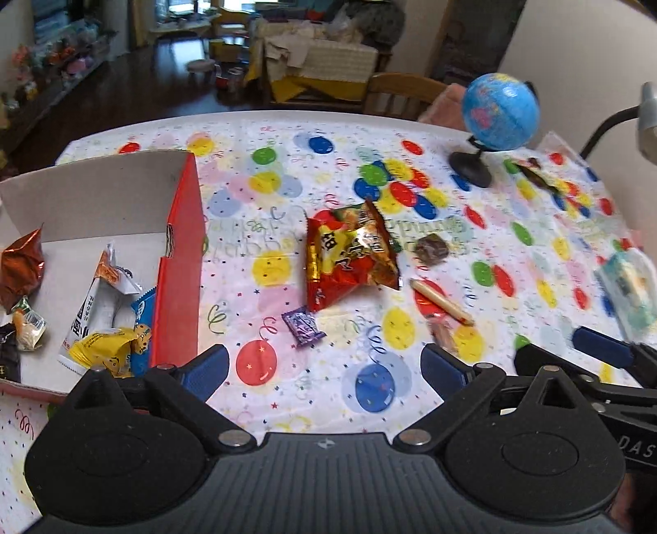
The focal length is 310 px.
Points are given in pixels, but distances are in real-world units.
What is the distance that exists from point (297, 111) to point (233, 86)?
187.2 centimetres

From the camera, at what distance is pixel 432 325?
0.307 meters

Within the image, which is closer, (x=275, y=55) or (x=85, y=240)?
(x=85, y=240)

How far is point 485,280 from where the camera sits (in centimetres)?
35.6

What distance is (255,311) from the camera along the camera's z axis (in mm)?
284

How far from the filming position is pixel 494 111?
36.5 cm

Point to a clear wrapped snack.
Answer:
(442, 335)

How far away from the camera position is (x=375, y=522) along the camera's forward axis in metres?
0.037

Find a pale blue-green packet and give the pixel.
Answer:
[628, 288]

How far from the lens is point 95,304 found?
8.32 inches

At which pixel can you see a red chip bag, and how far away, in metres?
[349, 259], 0.275 metres

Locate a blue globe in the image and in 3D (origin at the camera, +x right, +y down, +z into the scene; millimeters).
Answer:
(499, 113), at (262, -241, 362)

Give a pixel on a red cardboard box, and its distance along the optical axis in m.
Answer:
[181, 263], 0.218 m

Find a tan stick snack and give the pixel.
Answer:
(442, 302)

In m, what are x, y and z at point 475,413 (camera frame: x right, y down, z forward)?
(0.040, 0.037, 0.070)

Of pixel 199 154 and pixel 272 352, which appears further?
pixel 199 154

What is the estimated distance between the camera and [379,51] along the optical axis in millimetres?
1587

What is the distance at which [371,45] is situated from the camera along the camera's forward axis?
157.2 centimetres

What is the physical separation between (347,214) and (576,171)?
25.64 inches

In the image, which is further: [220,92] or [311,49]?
[220,92]

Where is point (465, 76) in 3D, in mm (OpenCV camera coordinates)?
(1507, -2135, 2563)

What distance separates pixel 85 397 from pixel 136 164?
0.248 m

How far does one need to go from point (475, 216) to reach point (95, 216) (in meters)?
0.515
